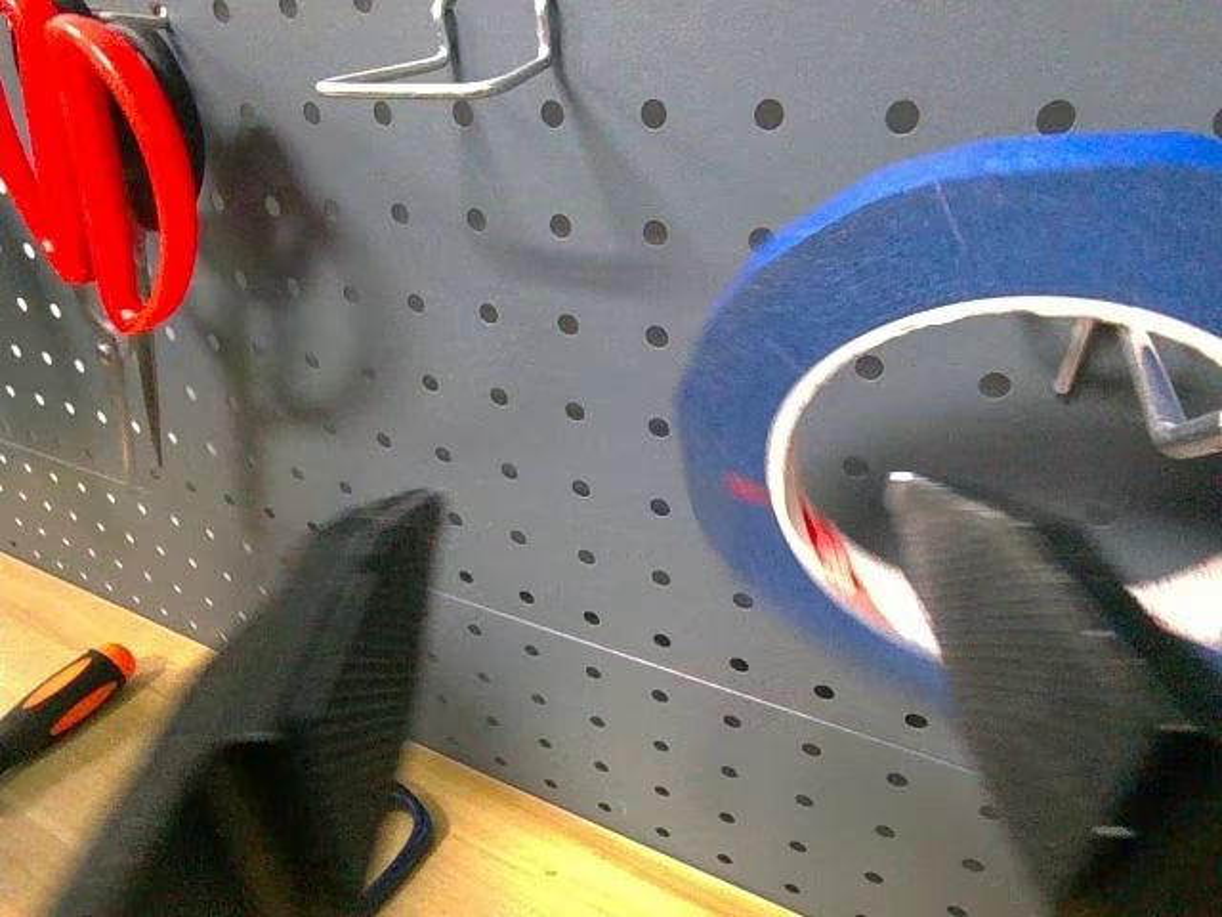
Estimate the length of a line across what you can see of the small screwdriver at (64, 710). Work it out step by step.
Real size ~ 2.5 cm
Opposite edges: (44, 683), (76, 726)
Apparent size = sqrt((76 - 44)**2 + (726 - 683)**2) = 54 px
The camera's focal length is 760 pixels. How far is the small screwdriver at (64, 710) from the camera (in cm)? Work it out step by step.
Distance from the camera = focal length * real size / apparent size = 760 * 2.5 / 54 = 35.2 cm
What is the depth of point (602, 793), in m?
0.29
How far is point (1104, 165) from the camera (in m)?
0.11
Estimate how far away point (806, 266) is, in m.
0.14
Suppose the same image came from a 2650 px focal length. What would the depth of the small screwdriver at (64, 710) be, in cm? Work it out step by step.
Distance from the camera = focal length * real size / apparent size = 2650 * 2.5 / 54 = 122.7 cm
